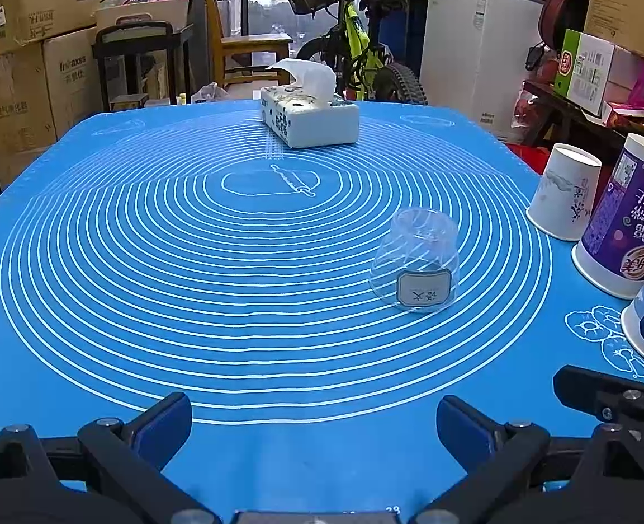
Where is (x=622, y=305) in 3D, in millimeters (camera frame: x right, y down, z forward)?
(244, 29, 273)

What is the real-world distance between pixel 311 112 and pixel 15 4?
0.652 meters

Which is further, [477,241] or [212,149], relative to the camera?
[212,149]

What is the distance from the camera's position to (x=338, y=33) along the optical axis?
1.411 m

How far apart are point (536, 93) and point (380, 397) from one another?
128.8 centimetres

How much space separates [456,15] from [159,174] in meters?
1.494

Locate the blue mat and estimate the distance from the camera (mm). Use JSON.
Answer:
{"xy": [148, 281], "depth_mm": 271}

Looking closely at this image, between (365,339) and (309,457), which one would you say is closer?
(309,457)

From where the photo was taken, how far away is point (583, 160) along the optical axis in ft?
1.040

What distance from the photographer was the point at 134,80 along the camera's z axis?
1.082 metres

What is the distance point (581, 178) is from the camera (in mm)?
318

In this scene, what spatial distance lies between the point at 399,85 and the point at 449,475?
808 millimetres

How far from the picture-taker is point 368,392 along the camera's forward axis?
205 mm

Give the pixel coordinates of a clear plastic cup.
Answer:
(418, 263)

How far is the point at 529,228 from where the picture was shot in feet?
1.176

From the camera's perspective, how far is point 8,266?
0.915ft

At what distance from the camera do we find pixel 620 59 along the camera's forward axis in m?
0.750

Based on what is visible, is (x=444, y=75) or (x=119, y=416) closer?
(x=119, y=416)

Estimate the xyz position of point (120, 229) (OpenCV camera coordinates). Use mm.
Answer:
(-171, -30, 326)

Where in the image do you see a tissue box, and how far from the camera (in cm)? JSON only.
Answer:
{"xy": [311, 116], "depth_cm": 45.8}
